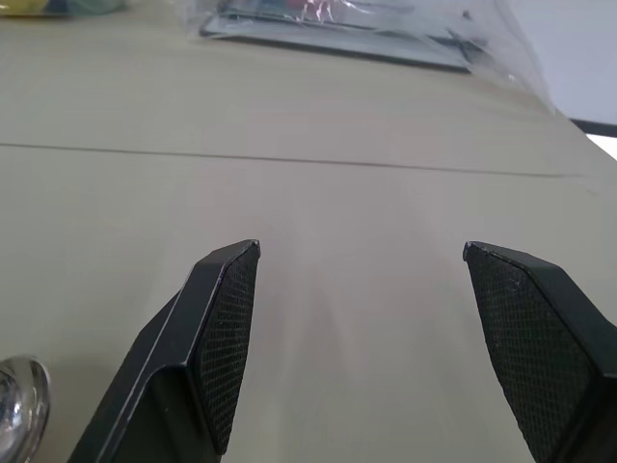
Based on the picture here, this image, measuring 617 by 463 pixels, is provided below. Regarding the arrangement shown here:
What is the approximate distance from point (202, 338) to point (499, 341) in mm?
63

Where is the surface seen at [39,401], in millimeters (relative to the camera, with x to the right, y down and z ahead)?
(-79, 51, 112)

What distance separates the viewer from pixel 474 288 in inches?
3.84

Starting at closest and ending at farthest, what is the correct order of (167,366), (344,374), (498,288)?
(167,366) < (498,288) < (344,374)

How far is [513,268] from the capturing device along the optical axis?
0.257ft

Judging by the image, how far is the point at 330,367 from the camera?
0.137 m

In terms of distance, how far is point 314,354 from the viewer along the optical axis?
142 millimetres

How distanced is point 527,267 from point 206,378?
0.209 feet

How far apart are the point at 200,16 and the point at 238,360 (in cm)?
42.5

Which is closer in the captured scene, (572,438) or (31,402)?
(572,438)

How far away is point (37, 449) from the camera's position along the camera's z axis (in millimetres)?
110

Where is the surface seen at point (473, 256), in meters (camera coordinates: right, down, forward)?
(0.044, 0.007, 0.099)

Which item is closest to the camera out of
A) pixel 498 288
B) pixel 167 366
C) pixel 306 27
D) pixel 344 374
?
pixel 167 366

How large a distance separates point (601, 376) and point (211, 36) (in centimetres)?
44.8

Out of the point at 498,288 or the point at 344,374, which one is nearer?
the point at 498,288

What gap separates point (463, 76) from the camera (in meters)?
0.453

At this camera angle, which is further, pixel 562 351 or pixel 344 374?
pixel 344 374

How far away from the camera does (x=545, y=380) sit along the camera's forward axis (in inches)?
2.60

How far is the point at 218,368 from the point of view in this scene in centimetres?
6.7

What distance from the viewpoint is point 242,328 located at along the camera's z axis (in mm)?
82

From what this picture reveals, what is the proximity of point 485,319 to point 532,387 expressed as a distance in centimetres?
2.2

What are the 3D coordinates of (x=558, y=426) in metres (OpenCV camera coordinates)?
(0.042, 0.032, 0.062)
